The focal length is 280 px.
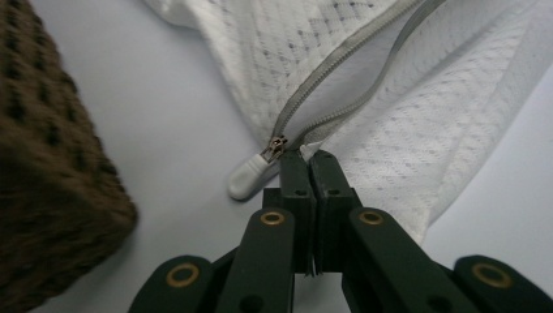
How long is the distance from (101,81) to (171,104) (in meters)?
0.043

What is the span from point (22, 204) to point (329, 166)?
8.6cm

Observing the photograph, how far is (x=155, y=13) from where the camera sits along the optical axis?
0.546ft

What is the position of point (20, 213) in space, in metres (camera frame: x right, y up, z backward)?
(-0.066, -0.014, -0.072)

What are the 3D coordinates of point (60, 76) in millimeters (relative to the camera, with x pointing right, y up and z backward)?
(-102, 38, -133)

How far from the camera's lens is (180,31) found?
15.9 cm

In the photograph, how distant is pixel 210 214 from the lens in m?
0.112

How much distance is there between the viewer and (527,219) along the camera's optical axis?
0.124 metres

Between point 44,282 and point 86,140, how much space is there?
5.3cm

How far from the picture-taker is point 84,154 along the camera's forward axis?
0.104m

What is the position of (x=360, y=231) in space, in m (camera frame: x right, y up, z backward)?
(0.020, -0.018, -0.067)

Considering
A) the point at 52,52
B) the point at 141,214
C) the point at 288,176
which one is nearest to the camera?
the point at 288,176

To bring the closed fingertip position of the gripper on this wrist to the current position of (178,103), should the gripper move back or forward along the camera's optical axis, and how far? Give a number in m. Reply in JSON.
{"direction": "forward", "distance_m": 0.024}

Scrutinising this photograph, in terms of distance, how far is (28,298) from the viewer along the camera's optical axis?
9.5 cm

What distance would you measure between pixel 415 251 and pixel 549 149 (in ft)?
0.418

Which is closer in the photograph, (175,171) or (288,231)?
(288,231)

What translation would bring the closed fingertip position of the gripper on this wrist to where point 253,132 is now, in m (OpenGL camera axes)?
(-0.019, 0.018, -0.008)

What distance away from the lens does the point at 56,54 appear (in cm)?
14.9

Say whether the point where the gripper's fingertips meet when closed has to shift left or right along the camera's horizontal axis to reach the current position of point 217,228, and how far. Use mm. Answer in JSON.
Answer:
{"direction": "left", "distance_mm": 33}

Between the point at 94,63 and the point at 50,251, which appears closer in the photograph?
the point at 50,251

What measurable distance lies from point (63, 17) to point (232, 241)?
172mm

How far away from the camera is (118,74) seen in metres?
0.147

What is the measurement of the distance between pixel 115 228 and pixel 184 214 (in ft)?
0.080

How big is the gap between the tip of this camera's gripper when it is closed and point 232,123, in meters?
0.037

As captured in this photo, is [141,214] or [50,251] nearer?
[50,251]

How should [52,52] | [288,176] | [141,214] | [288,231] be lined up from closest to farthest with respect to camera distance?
[288,231] → [288,176] → [141,214] → [52,52]

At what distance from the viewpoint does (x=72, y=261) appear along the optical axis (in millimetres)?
97
